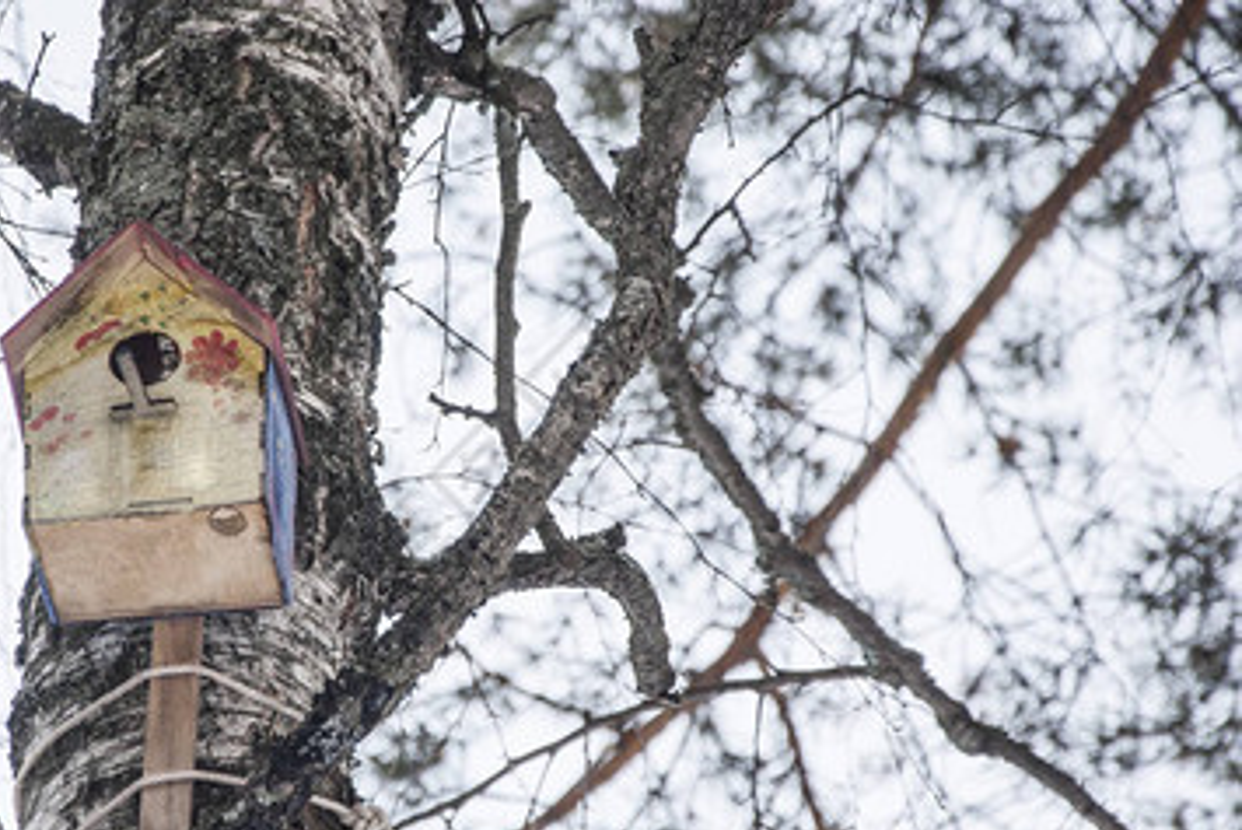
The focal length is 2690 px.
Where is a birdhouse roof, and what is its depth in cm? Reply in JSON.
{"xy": [110, 271], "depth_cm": 186.9}
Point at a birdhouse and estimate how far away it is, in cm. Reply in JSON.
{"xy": [155, 439], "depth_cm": 182.5}
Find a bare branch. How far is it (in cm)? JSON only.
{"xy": [533, 124], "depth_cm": 242.5}
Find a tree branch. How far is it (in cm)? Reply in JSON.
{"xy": [617, 583], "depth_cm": 223.1}
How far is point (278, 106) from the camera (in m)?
2.031
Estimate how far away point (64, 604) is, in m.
1.814
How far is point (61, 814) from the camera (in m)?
1.753
